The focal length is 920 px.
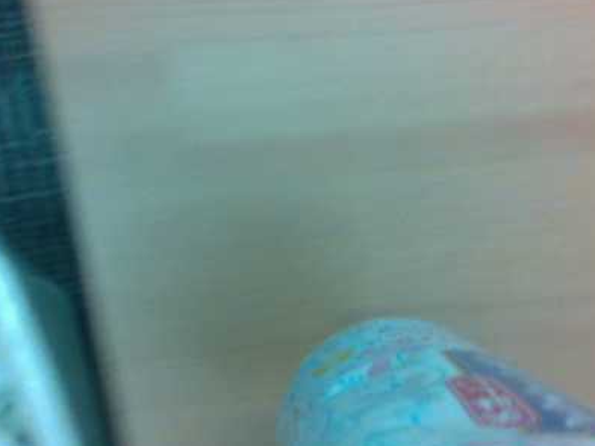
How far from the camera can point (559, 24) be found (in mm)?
279

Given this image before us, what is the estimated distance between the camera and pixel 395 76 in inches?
10.66

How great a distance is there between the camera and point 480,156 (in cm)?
27.3

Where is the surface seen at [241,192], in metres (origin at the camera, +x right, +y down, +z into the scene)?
(-0.016, -0.009, 0.264)

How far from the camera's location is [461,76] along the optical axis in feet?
0.90

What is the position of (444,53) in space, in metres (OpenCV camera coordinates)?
(0.043, -0.050, 0.273)

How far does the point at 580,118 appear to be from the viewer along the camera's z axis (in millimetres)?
279

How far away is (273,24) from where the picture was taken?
0.872 feet

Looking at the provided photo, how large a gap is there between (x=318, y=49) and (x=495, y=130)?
0.188 feet

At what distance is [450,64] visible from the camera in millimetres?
273

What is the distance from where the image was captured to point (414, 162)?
0.887 feet

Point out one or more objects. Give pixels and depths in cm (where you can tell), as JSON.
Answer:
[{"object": "table", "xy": [348, 109], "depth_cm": 26.8}, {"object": "can", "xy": [454, 443]}]
